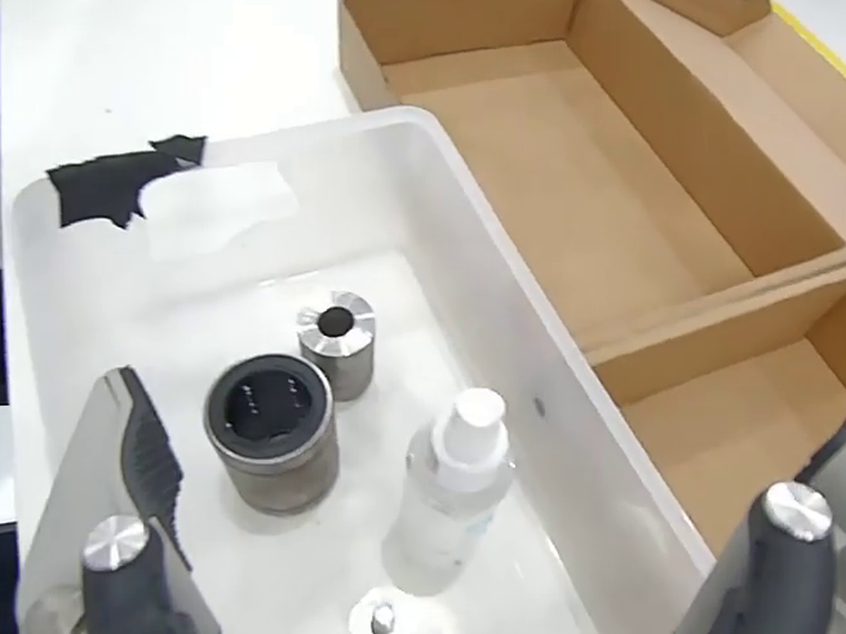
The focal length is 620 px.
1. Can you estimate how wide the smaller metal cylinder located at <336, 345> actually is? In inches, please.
roughly 1.3in
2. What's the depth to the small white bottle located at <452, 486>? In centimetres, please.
It's roughly 21.0cm from the lens.
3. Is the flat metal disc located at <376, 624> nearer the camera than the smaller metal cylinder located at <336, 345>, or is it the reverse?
Closer: the flat metal disc
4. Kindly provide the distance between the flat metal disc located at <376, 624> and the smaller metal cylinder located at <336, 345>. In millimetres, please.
About 124mm, straight-line.
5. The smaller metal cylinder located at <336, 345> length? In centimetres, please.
Roughly 5.4cm at its longest.
